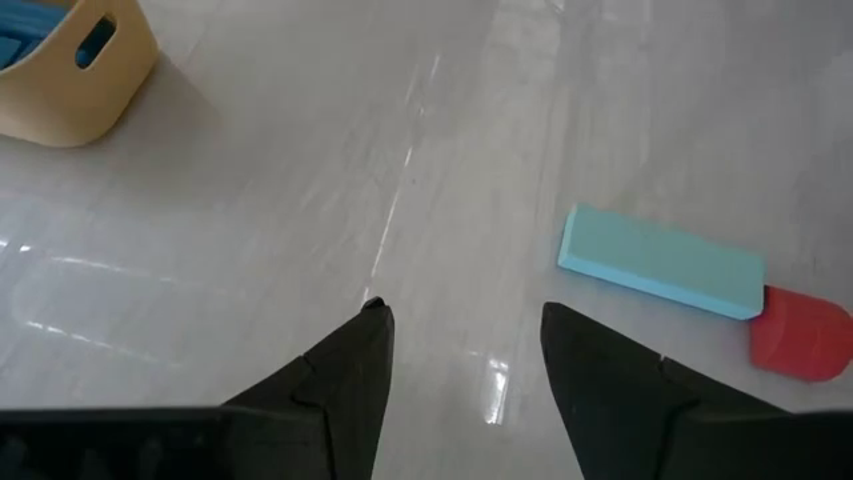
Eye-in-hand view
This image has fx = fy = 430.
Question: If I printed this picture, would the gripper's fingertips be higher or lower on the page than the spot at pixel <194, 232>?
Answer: The gripper's fingertips are lower in the picture.

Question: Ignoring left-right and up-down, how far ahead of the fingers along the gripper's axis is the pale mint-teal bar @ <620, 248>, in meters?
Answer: About 0.091 m along the axis.

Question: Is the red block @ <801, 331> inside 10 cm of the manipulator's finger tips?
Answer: No

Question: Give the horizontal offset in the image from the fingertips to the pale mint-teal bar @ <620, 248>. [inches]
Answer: For the pale mint-teal bar @ <620, 248>: 3.1 in right.

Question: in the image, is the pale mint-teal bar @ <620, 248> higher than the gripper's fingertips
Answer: Yes.

